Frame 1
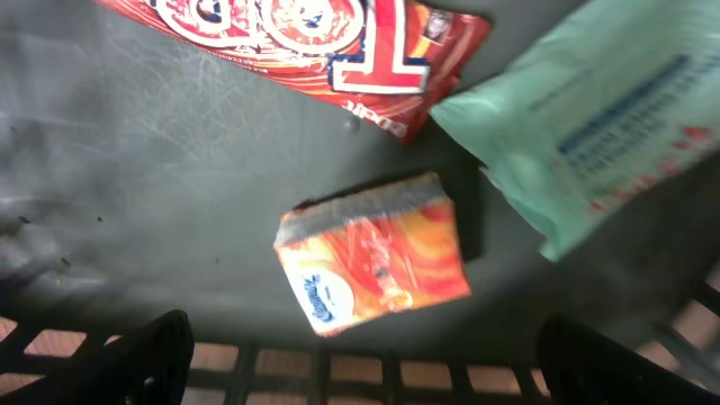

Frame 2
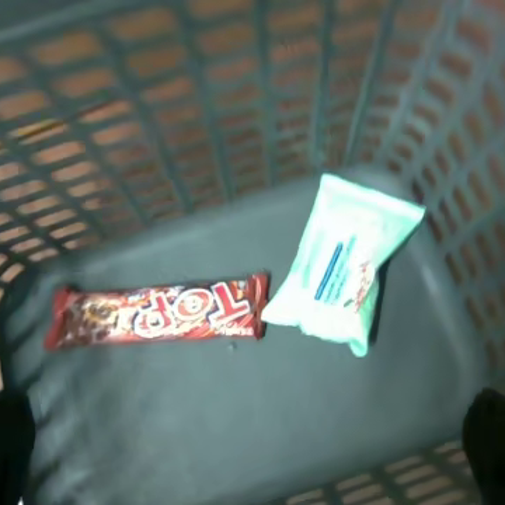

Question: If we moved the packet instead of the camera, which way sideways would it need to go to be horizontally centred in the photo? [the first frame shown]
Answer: Left

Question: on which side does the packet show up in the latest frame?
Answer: Right

